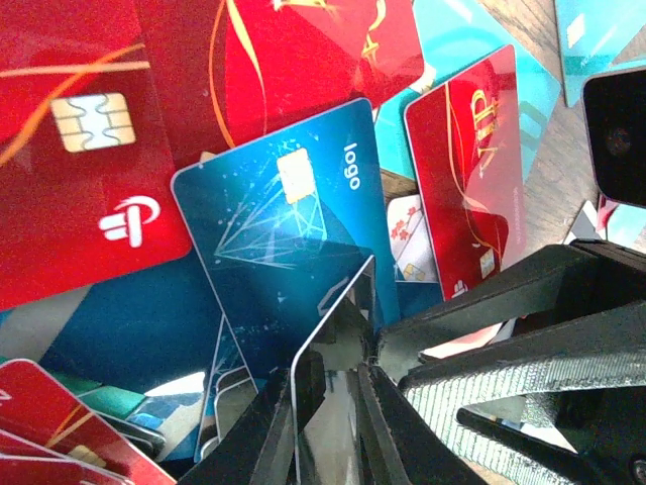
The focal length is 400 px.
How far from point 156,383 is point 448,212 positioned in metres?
0.100

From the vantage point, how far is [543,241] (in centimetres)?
18.8

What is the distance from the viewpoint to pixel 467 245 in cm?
14.6

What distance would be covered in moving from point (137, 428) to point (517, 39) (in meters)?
0.159

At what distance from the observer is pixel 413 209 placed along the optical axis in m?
0.123

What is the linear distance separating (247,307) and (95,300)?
3.2 centimetres

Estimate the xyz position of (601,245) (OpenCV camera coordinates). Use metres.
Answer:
(0.099, 0.000, 0.141)

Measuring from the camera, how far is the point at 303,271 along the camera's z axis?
0.101 m

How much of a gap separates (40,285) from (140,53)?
4.4cm

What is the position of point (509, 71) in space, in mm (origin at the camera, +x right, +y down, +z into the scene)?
(62, -59, 132)

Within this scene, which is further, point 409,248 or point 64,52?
point 409,248

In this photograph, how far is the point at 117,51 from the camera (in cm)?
6.6

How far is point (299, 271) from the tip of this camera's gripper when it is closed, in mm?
30

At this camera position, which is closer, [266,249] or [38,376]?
[38,376]

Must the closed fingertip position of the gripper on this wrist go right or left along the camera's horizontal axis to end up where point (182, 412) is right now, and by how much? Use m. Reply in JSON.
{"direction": "left", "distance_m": 0.036}

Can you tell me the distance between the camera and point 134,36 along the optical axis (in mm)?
67

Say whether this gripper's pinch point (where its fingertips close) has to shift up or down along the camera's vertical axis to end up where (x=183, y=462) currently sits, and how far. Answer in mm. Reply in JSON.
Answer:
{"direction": "down", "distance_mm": 21}

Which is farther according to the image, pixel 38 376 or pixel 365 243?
pixel 365 243

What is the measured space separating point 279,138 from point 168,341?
5.1cm

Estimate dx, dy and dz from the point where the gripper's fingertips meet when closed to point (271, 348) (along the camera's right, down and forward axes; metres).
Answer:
(-0.015, -0.008, 0.008)

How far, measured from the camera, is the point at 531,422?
0.134 m

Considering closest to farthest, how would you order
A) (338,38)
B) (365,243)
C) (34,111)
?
(34,111) < (338,38) < (365,243)

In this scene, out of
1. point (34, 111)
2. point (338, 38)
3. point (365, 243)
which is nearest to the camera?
point (34, 111)

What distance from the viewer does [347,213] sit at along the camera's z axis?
105 millimetres

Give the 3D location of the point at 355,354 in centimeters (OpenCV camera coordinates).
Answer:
(0.7, 2.7, 10.1)

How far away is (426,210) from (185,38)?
83 mm

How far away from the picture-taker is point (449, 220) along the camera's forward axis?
0.134 meters
